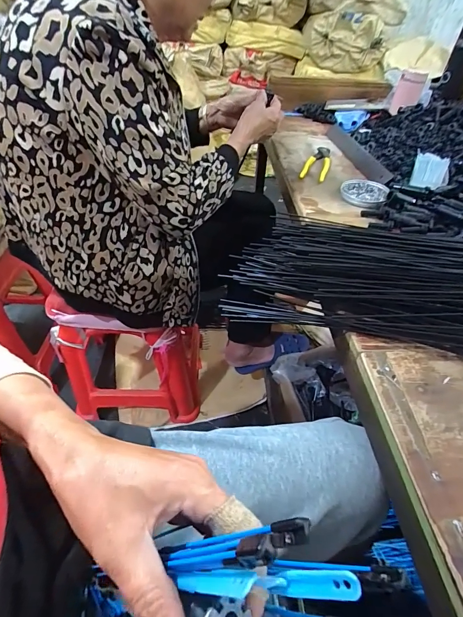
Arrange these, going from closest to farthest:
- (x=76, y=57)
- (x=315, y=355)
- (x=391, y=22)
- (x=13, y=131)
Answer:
(x=76, y=57) → (x=13, y=131) → (x=315, y=355) → (x=391, y=22)

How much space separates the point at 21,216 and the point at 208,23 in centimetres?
178.9

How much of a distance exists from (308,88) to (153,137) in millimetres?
669

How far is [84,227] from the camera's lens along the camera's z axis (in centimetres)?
61.5

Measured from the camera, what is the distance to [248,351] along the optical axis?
100.2cm

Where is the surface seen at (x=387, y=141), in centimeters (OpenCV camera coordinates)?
(35.7, -38.1, 76.6)

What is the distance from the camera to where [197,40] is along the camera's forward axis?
1757 mm

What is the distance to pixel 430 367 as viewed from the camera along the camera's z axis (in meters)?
0.364

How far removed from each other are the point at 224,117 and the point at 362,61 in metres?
1.360

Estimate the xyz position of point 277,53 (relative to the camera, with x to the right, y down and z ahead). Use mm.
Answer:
(248, -1381, 1819)

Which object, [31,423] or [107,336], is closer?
[31,423]

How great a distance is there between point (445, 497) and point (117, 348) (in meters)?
1.149

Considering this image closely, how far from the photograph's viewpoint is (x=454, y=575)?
236 millimetres

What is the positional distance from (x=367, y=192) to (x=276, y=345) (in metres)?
0.530

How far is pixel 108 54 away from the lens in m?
0.450

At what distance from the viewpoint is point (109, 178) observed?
22.25 inches

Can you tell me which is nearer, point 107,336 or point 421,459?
point 421,459

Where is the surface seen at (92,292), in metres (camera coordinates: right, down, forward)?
(-0.289, -0.032, 0.697)

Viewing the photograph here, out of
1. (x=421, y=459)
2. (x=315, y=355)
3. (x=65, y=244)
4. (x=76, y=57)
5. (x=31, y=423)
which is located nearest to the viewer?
(x=31, y=423)

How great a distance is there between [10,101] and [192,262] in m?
0.388

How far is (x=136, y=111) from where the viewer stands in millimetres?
488

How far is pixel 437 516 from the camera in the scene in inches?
10.32

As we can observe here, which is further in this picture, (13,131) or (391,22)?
(391,22)
